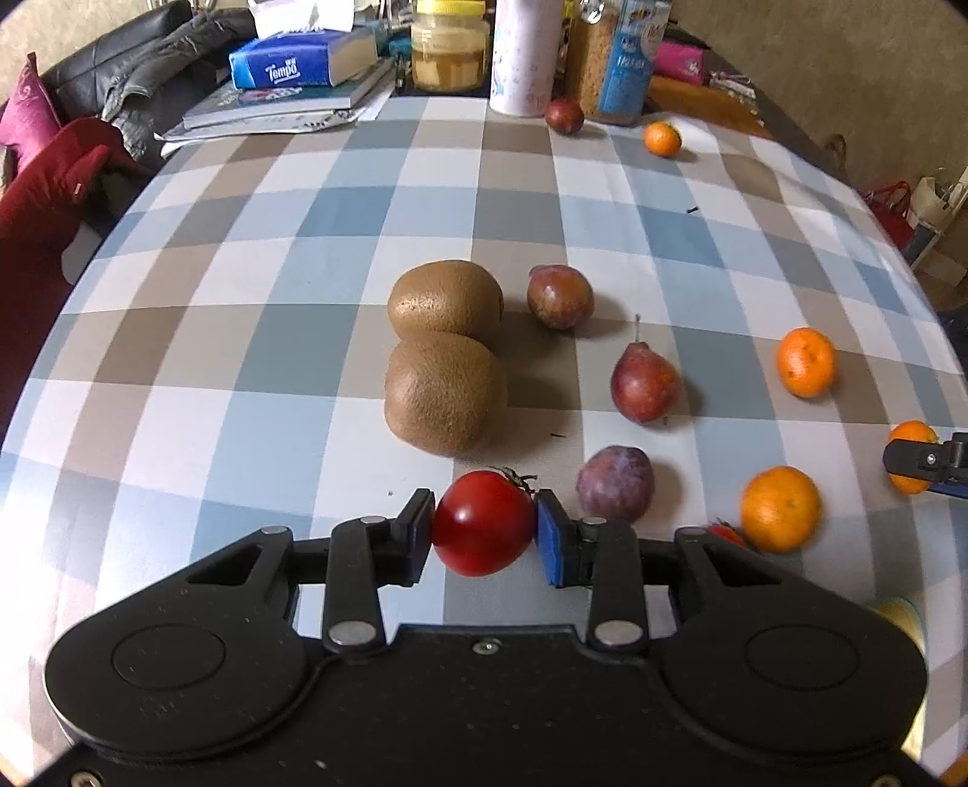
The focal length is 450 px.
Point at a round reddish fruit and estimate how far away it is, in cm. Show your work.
Pixel: (559, 295)
Edges: (526, 297), (593, 297)
Size in the image = 593 - 526 = 67 px
Real size ≈ 3.7 cm
Distance from the camera = focal length · real size / size in the image = 450 · 3.7 / 67 = 24.9 cm
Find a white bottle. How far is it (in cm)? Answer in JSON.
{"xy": [524, 58], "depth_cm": 34.5}
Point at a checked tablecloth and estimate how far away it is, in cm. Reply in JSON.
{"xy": [241, 362], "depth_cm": 23.6}
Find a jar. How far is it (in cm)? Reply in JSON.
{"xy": [449, 45], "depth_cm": 37.5}
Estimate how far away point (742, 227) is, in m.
0.334
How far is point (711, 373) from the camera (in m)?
0.250
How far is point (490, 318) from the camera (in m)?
0.220
